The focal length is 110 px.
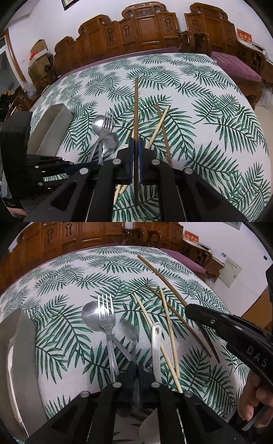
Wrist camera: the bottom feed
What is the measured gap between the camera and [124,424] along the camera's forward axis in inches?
3.77

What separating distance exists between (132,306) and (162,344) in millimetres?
87

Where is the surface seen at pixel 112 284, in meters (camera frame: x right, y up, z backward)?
(-0.055, 0.118, -0.208)

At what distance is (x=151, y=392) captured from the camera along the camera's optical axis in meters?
0.07

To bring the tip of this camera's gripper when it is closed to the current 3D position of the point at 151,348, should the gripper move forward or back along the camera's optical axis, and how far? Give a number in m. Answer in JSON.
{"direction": "forward", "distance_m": 0.020}

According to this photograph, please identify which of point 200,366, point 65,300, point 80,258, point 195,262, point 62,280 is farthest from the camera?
point 195,262

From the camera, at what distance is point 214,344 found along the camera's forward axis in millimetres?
175

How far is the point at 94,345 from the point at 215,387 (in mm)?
214

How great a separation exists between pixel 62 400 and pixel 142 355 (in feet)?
0.43

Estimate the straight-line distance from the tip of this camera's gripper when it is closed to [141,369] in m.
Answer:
0.03

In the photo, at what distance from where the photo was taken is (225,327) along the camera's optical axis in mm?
63

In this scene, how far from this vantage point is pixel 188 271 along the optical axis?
33.9cm

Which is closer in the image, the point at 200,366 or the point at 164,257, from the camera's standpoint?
the point at 200,366

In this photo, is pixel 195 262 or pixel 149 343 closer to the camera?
pixel 149 343

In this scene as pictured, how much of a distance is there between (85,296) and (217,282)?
1854 mm

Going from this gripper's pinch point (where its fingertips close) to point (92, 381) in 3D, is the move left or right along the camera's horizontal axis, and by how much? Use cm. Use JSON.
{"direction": "left", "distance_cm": 5.5}

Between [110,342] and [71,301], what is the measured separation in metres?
0.13

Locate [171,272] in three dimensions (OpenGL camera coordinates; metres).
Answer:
(0.119, 0.226, -0.292)

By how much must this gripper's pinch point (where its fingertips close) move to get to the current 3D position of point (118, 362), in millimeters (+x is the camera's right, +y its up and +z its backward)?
(-23, 3, -3)

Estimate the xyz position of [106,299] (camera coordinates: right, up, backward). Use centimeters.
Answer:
(-5.5, 7.0, -17.6)

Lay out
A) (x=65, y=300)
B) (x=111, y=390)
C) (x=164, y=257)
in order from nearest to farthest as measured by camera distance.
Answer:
(x=111, y=390) → (x=65, y=300) → (x=164, y=257)

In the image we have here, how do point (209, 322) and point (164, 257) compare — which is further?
point (164, 257)

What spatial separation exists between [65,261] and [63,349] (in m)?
0.42

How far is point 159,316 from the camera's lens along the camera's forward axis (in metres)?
0.18

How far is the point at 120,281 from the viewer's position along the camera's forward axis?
218 millimetres

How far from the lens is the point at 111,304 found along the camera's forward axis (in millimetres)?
174

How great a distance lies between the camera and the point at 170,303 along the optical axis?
206 mm
